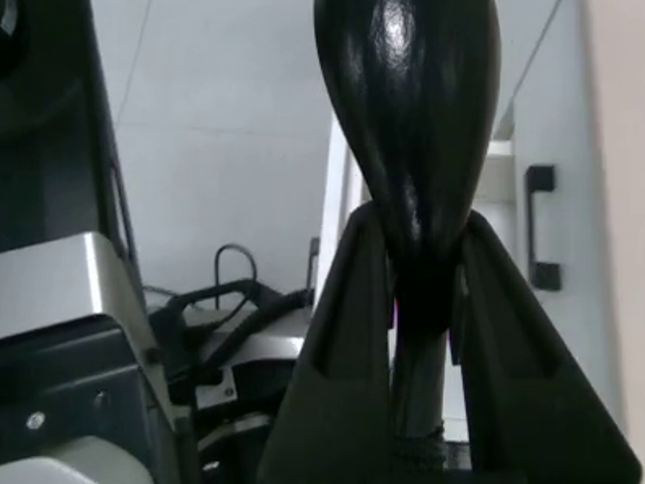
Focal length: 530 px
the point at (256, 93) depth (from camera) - 1.28 meters
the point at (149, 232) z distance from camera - 1.26 meters
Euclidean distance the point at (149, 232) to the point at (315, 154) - 0.42 meters
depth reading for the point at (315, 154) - 1.20 meters
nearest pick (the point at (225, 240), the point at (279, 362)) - The point at (279, 362)
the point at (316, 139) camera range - 1.21 meters
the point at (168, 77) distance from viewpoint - 1.37 meters
